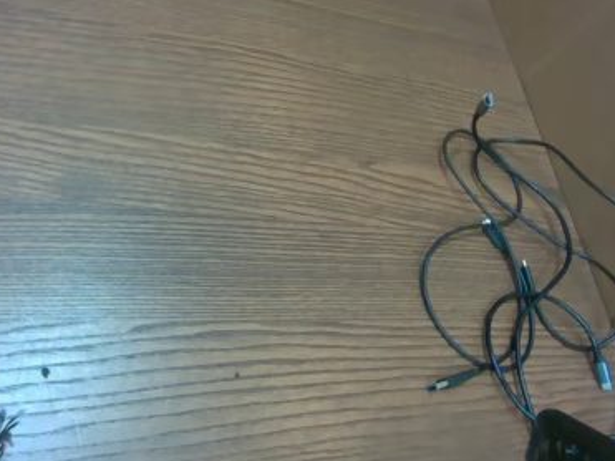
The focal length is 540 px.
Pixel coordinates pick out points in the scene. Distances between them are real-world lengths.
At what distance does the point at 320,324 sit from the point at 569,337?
269 mm

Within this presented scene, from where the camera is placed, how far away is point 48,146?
1.331ft

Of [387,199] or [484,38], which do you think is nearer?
[387,199]

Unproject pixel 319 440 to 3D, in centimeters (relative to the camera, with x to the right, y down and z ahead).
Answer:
(0.8, 15.4, 39.4)

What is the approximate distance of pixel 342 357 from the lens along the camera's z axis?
0.43 m

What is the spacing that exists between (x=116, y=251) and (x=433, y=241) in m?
0.29

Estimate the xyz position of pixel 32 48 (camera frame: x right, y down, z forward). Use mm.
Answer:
(-232, -153, 438)

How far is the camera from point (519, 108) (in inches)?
26.91

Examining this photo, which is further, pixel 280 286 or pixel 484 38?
pixel 484 38

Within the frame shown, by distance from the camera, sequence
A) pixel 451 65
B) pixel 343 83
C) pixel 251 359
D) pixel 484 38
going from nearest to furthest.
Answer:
1. pixel 251 359
2. pixel 343 83
3. pixel 451 65
4. pixel 484 38

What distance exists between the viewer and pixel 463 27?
0.71 m

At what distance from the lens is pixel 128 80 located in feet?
1.52

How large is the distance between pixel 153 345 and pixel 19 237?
0.12m

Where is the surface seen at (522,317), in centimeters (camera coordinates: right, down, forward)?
(20.5, 8.4, 52.8)

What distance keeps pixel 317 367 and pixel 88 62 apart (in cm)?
32.3

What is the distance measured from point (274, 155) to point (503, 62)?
1.272 ft

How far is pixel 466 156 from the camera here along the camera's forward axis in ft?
1.98

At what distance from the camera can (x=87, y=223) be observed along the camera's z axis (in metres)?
0.39

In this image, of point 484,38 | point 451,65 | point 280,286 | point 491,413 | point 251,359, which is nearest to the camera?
point 251,359

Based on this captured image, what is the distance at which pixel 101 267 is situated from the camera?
38.2cm

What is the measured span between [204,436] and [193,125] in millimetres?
260

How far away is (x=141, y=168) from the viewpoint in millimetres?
431

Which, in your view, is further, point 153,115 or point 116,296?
point 153,115
